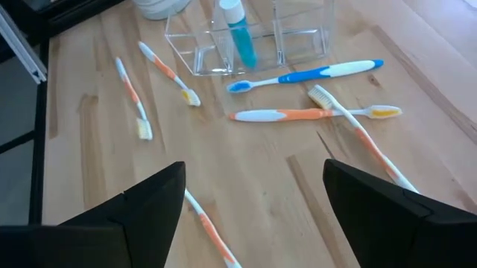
the small blue toothpaste tube distance from fingertips: 22.2 centimeters
the white cap left/right of gripper: left
TCP approach distance the white cap: 19.1 centimeters
the white cap vert. offset from the tool axis, wrist cam: up 7.8 centimeters
